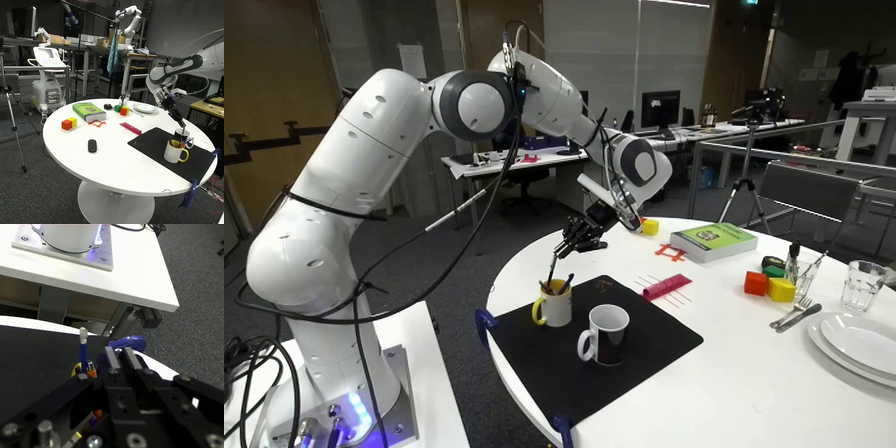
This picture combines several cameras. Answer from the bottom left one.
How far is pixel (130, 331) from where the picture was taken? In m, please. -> Somewhere near 1.53 meters.
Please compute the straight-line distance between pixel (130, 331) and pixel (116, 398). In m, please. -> Around 1.44 meters.
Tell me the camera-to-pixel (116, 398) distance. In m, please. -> Roughly 0.10 meters from the viewpoint.
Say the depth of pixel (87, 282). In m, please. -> Its depth is about 0.50 meters.
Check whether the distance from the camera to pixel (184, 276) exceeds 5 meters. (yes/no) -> No
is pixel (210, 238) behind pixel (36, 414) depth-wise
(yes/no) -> Yes
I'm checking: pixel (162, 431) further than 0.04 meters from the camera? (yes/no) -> Yes
